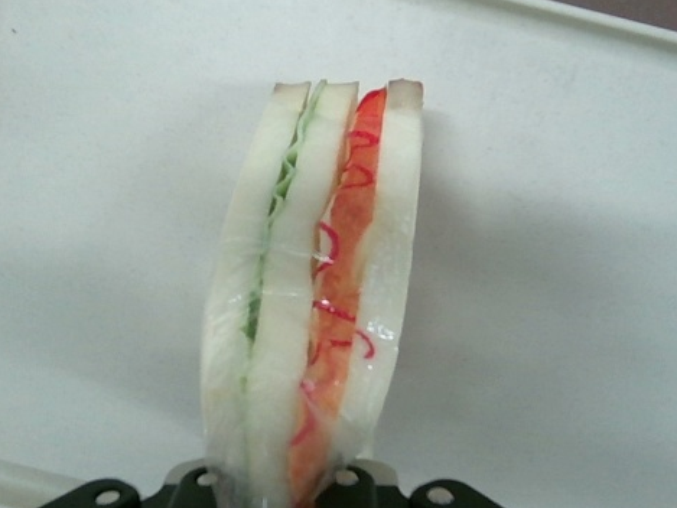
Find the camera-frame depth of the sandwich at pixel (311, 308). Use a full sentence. The sandwich at pixel (311, 308) is at a depth of 14.0 cm.
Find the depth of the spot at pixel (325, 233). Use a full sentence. The spot at pixel (325, 233) is at a depth of 15.0 cm.
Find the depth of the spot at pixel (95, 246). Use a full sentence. The spot at pixel (95, 246) is at a depth of 23.2 cm.
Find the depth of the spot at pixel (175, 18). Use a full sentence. The spot at pixel (175, 18) is at a depth of 20.5 cm.
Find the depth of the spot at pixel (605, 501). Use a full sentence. The spot at pixel (605, 501) is at a depth of 24.7 cm.
